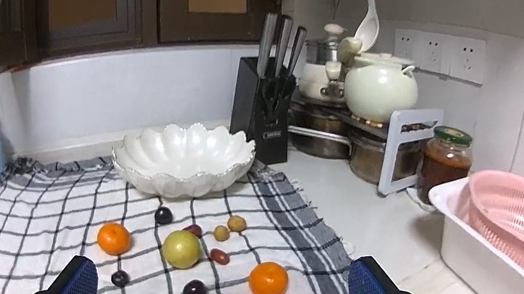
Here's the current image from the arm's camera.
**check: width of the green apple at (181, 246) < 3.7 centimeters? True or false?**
False.

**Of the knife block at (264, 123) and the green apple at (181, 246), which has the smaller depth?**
green apple

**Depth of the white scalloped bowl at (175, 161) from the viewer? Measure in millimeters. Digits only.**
672

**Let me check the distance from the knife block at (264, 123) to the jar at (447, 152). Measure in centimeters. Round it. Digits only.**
38

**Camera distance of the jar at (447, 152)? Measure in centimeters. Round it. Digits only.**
44

